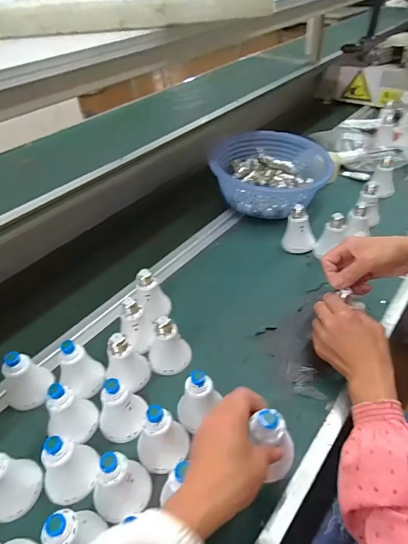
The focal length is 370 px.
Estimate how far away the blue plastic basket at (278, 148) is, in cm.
89.2
